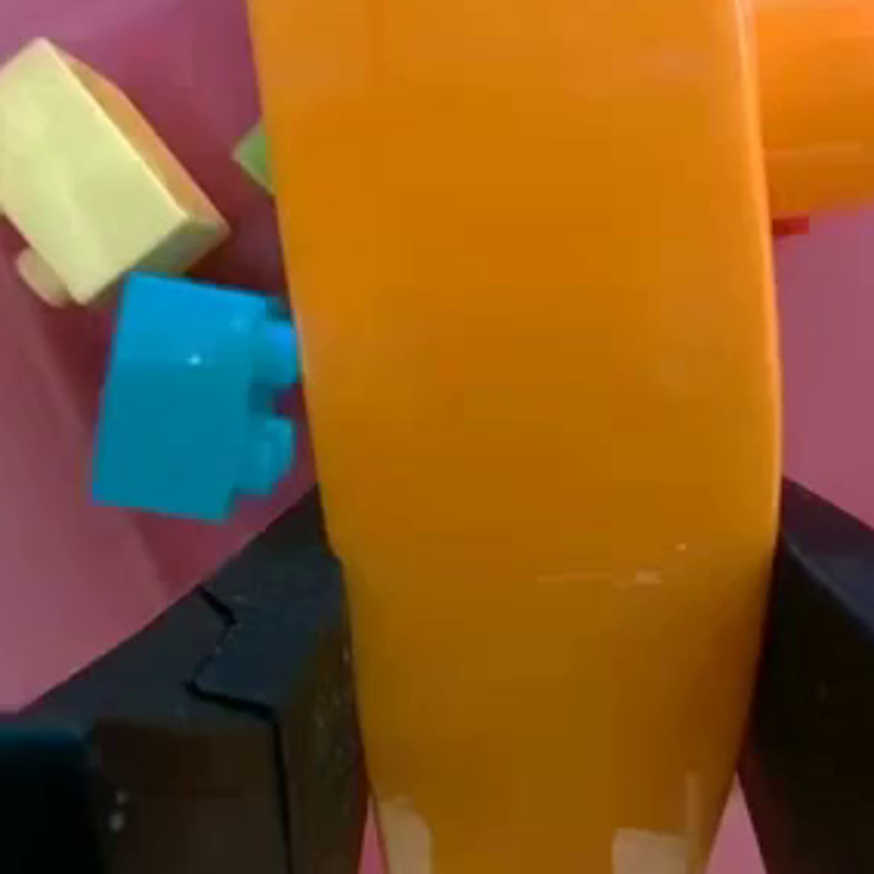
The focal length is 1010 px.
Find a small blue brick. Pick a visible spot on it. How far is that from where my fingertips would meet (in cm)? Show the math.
Where the fingertips would meet: at (557, 516), depth ≈ 10.9 cm
Small blue brick: at (193, 396), depth ≈ 13.8 cm
Forward = object depth − fingertip depth = 13.8 − 10.9 = 2.9 cm
Right of the fingertips ≈ -4.7 cm
Down from the fingertips ≈ -1.1 cm
Straight-line distance = √(forward² + right² + down²) = √(2.9² + (-4.7)² + (-1.1)²) = 5.6 cm
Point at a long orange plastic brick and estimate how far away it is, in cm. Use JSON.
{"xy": [538, 319], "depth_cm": 7.7}
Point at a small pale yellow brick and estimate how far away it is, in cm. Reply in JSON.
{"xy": [78, 159], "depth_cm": 13.7}
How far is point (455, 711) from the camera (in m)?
0.08
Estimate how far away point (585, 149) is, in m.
0.07
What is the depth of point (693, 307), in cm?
7.7
